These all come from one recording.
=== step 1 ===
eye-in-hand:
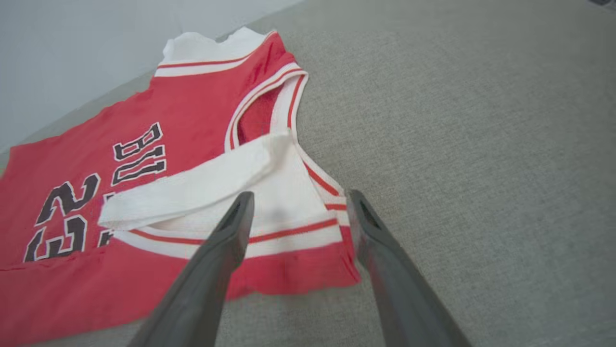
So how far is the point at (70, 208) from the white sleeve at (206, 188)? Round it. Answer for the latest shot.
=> 17 centimetres
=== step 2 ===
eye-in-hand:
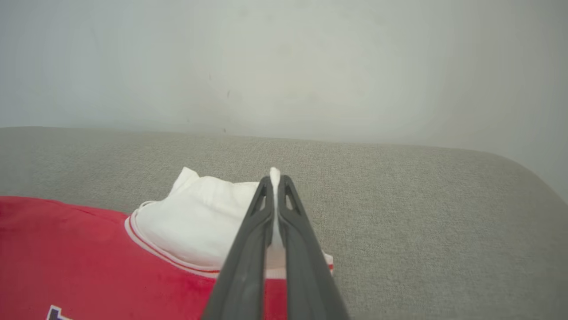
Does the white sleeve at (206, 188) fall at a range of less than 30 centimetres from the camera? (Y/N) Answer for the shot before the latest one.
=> Y
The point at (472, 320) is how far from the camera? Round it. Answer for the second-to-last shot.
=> 11 centimetres
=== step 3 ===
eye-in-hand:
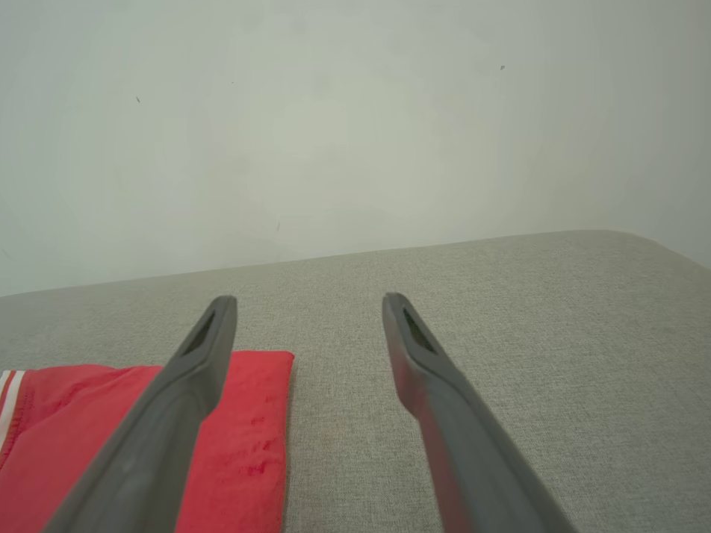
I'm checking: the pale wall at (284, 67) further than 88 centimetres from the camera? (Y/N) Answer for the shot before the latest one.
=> N
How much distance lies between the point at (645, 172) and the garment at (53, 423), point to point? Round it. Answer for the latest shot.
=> 82 centimetres
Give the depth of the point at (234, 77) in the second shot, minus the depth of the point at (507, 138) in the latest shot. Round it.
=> -17 centimetres
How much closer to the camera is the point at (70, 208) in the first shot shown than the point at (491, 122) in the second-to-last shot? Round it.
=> 19 centimetres
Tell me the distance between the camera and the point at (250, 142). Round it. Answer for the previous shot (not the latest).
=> 33 centimetres
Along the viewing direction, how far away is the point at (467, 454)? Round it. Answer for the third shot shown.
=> 7 centimetres
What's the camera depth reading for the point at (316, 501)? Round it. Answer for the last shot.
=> 19 centimetres
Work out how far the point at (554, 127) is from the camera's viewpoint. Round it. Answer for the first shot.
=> 13 centimetres
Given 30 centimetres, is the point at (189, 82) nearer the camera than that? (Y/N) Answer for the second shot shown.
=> N
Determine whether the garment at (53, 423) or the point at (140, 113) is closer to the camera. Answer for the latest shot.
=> the garment at (53, 423)
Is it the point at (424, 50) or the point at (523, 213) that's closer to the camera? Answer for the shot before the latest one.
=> the point at (523, 213)
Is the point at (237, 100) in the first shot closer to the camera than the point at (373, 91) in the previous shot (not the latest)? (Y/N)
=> Y
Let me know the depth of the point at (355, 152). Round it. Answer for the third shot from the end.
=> 16 centimetres
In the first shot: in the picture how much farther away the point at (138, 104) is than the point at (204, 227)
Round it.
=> 11 centimetres
